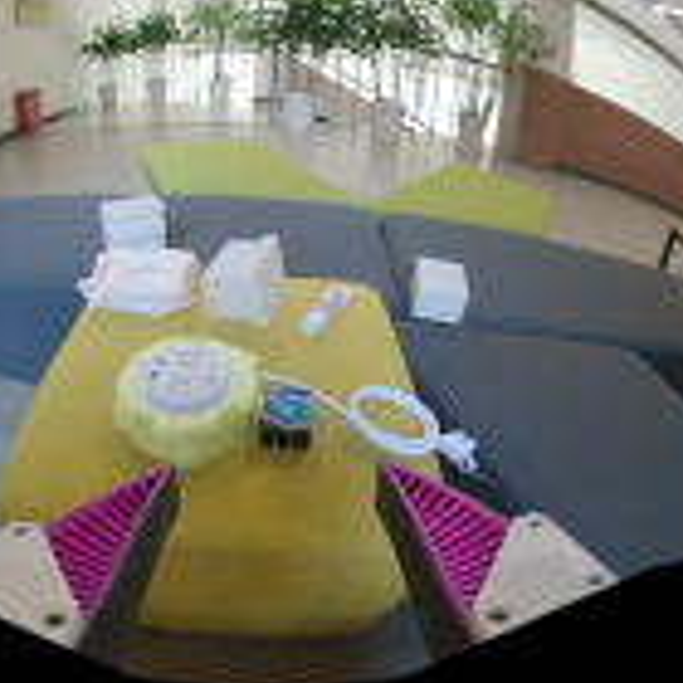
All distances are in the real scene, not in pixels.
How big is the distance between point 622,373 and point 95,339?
0.82 m

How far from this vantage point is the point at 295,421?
0.37 meters

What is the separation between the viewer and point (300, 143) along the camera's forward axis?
341.9 centimetres

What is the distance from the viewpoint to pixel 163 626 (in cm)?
49.4

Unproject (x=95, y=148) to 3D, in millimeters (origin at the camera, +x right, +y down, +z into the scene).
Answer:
(-2102, -1677, 2990)

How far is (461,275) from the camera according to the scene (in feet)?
2.25

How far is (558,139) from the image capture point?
161.60 inches

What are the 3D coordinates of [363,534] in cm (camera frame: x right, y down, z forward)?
(2.3, 15.8, 32.6)

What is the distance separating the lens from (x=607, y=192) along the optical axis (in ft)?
13.97

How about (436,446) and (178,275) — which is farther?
(178,275)

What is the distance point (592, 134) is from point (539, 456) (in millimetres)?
5577

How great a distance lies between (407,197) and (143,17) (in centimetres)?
579.9

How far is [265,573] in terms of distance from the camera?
12.80 inches

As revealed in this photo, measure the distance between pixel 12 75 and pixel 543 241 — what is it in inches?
218.40

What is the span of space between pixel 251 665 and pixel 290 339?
0.51 metres

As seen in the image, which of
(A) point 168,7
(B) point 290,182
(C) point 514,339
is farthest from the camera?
(A) point 168,7

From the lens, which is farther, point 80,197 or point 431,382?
point 80,197

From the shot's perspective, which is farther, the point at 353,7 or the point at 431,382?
the point at 353,7

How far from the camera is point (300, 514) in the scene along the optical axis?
0.33 metres

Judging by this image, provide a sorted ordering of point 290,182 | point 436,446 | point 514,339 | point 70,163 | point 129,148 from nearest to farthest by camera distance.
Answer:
point 436,446
point 514,339
point 290,182
point 70,163
point 129,148

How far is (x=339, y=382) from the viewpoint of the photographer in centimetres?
46.6

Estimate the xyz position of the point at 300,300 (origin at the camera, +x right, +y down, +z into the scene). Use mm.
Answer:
(-56, -56, 579)

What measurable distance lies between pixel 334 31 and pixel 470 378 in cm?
383.8
